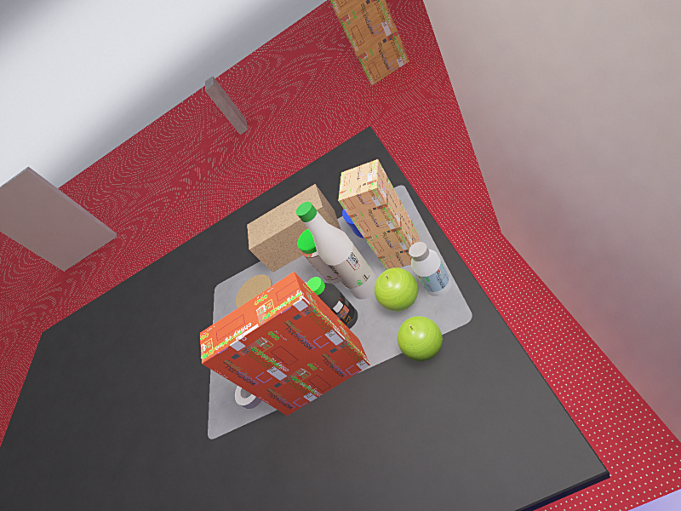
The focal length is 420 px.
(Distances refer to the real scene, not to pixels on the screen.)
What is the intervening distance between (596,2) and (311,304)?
19.58 inches

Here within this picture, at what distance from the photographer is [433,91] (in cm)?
243.2

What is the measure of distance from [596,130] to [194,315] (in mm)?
908

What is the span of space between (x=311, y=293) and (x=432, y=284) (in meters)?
0.21

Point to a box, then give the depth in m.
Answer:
(285,229), 0.914 m

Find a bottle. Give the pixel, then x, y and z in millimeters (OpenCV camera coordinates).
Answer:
(339, 253), at (-2, -4, 713)

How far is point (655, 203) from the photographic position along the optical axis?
57.5 centimetres

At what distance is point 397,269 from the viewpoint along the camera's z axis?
72.5cm

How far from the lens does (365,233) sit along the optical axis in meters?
0.74

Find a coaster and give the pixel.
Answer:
(252,289)

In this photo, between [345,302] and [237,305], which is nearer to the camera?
[345,302]

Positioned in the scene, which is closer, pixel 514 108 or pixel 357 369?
pixel 357 369

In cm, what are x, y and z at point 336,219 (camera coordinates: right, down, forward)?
(-0.9, -8.5, 98.2)

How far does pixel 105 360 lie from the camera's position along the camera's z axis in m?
1.10

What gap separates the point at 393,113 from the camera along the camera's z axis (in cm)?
249.5

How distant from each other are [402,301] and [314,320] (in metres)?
0.17

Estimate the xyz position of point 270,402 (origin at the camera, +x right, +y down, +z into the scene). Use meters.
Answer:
(-0.115, 0.241, 0.690)

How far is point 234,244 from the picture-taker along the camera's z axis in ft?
3.74

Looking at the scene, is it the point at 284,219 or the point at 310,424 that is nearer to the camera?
the point at 310,424

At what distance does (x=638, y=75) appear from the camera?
0.47 m
